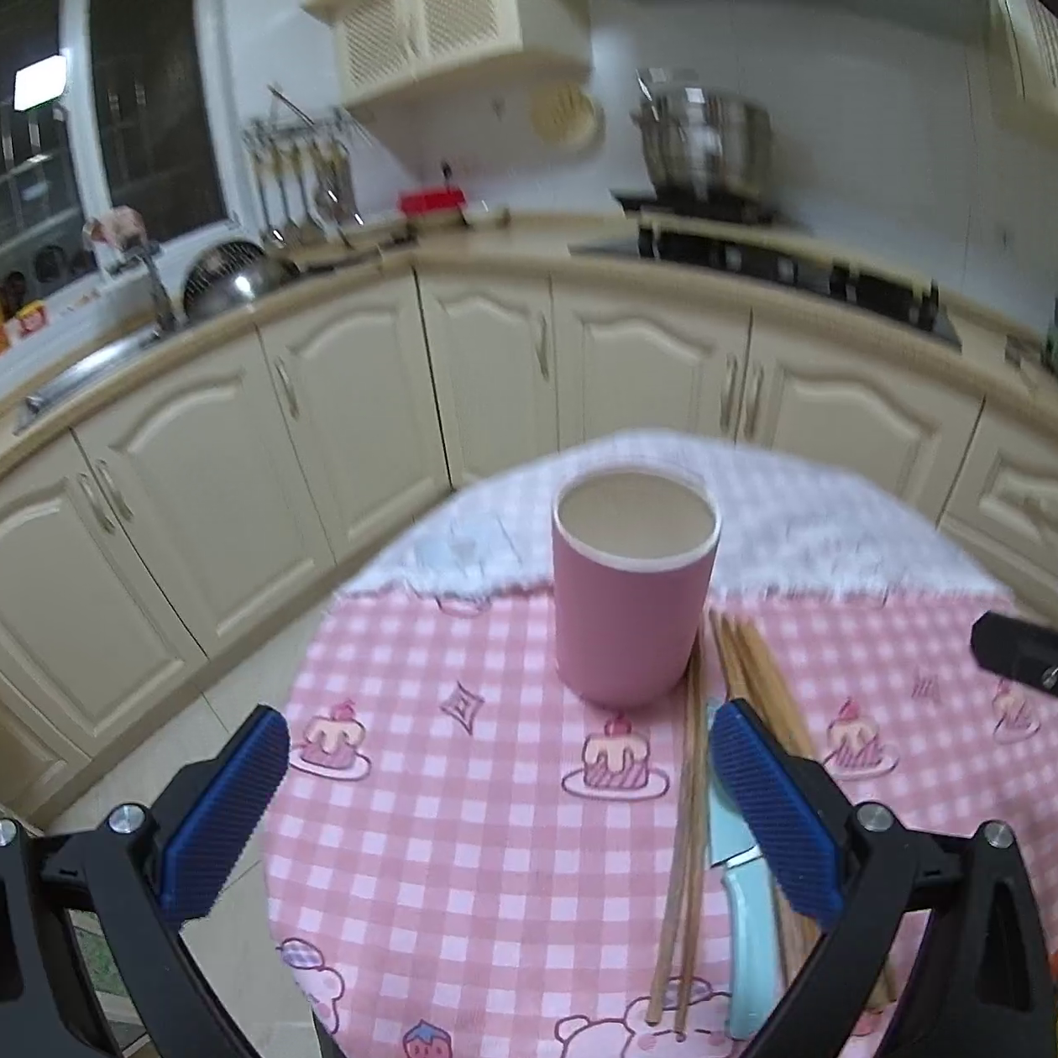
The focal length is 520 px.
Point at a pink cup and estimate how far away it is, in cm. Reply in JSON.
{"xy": [633, 580], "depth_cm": 21.2}
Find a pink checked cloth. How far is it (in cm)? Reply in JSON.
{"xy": [478, 849], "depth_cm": 22.5}
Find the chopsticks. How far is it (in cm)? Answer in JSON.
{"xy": [688, 832], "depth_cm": 21.9}
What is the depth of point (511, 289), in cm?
98.0
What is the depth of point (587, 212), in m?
1.28
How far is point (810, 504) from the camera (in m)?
0.39
